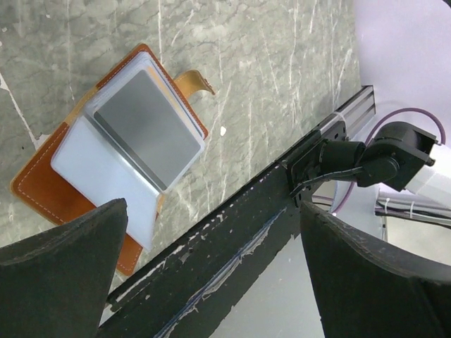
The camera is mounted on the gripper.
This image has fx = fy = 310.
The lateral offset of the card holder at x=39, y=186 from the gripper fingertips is 99 millimetres left.
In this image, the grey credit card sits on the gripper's left.
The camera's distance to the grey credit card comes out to 231 millimetres.
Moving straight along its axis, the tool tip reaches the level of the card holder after 19 millimetres.
